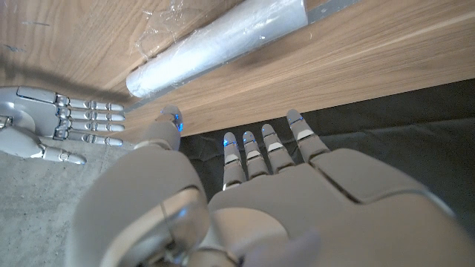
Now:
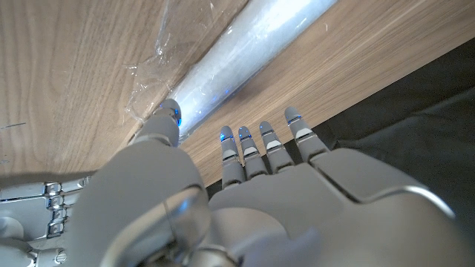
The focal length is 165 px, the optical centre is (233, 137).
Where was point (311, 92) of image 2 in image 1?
[292, 84]
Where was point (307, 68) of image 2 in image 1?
[291, 63]
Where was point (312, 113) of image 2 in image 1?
[291, 103]
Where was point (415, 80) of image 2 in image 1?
[377, 105]
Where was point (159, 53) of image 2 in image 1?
[172, 10]
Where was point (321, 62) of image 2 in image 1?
[303, 63]
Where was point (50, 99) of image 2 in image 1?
[75, 14]
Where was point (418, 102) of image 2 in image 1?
[370, 123]
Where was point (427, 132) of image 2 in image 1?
[364, 147]
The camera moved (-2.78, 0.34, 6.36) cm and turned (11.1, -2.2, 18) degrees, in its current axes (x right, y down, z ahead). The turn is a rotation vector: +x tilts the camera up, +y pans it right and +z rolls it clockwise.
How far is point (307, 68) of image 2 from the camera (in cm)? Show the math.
In image 1: (291, 63)
Lens distortion: small, but non-square pixels can throw off triangulation
Estimated depth ≈ 23.7 cm
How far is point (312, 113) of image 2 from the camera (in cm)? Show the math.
In image 1: (291, 103)
Lens distortion: small
Without the rotation = (291, 103) rotated by (-11.1, 2.2, -18) degrees = (288, 118)
Parallax in x = 288 - 312 = -24 px
Pixels from centre = 288 - 233 = 55 px
Depth = (focal length · move right - pixels from centre · move ahead) / parallax = (165 · (-2.78) - 55 · 6.36) / (-24) = (-458.7 - 349.8) / (-24) = -808.5 / (-24) = 33.7 cm
